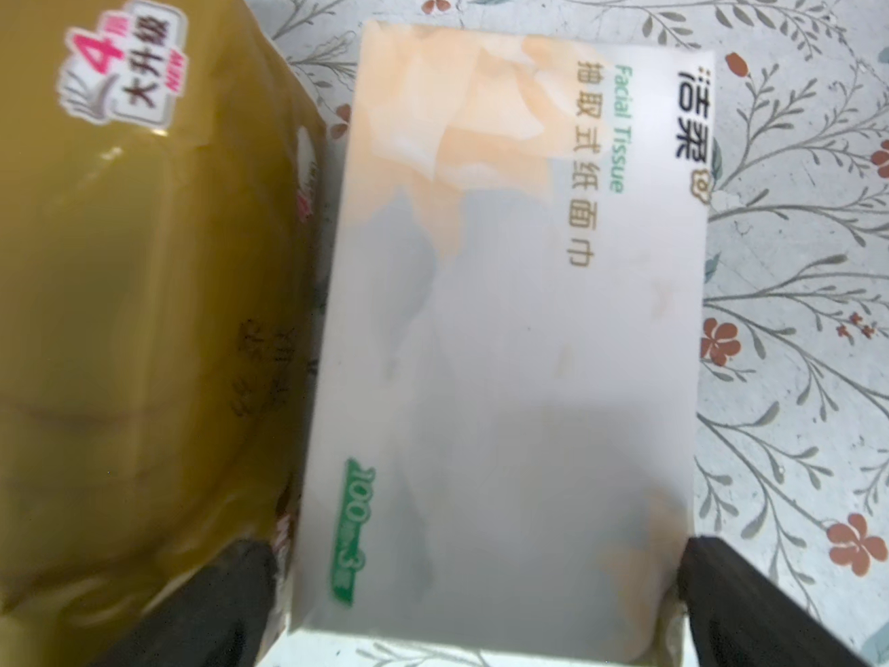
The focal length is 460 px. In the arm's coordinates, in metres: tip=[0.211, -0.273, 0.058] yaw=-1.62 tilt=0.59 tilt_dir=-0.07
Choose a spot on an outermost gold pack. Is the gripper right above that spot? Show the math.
Outermost gold pack: pixel (96, 128)
Going straight down, the gripper lands at: (489, 562)
Error right in the picture ≈ -0.072 m
Error up in the picture ≈ 0.080 m
Picture right, in the arm's axes = (cos(yaw), sin(yaw)) = (cos(-1.62), sin(-1.62)) = (-0.049, -0.999)
Picture up, in the arm's axes = (-sin(yaw), cos(yaw)) = (0.999, -0.049)
Move = error right × picture right + error up × picture up = -0.072 × (-0.049, -0.999) + 0.080 × (0.999, -0.049) = (0.083, 0.068) m
Goal = tip + move = (0.211, -0.273) + (0.083, 0.068) = (0.294, -0.205) m
Distance to move = √(0.083² + 0.068²) = 0.107 m
Lined up (within 0.02 m)? 0.107 ≥ 0.02, so no
